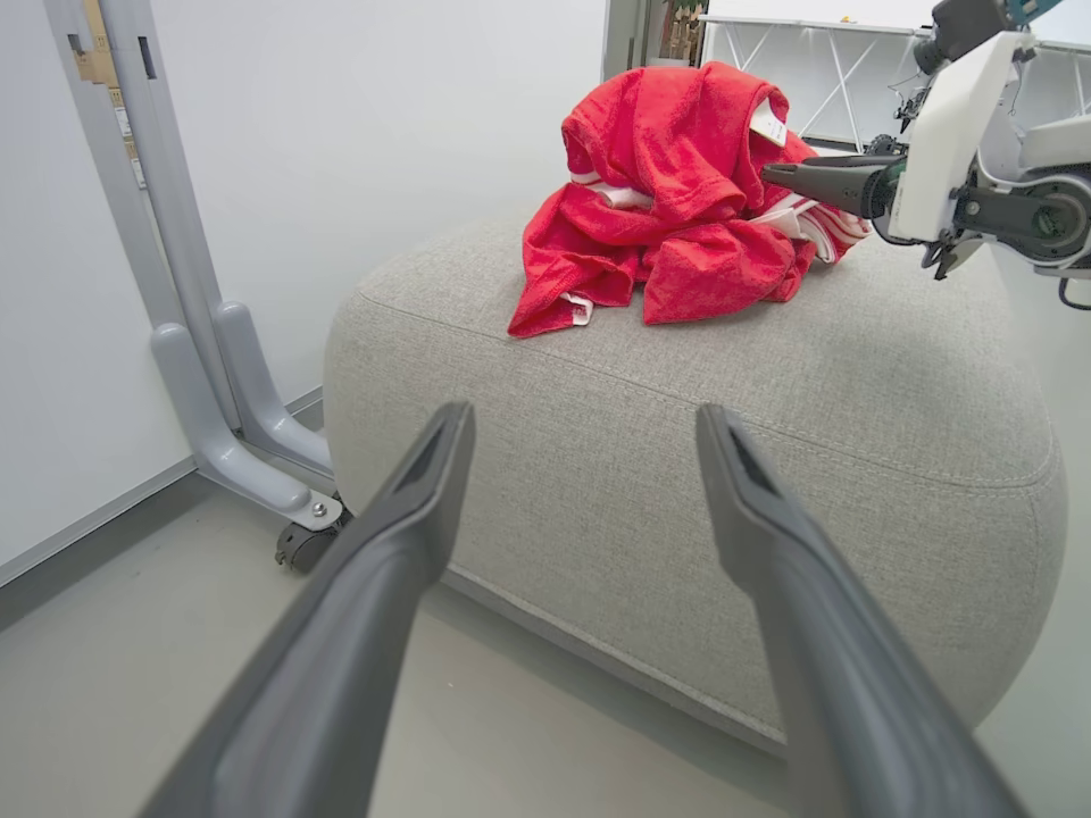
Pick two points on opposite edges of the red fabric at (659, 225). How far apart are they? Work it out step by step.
Real size ≈ 17.5 cm
Edges: (644, 68), (669, 321)
Size in the image = sqrt((669 - 644)^2 + (321 - 68)^2) = 254 px
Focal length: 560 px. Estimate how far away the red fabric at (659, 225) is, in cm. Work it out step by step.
Depth = focal length * real size / size in the image = 560 * 17.5 / 254 = 38.6 cm
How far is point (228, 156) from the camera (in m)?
0.571
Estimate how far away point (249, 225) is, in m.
0.614
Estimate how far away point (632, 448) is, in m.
0.341
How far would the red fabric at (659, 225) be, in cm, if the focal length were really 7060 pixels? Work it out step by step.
Depth = focal length * real size / size in the image = 7060 * 17.5 / 254 = 486.4 cm
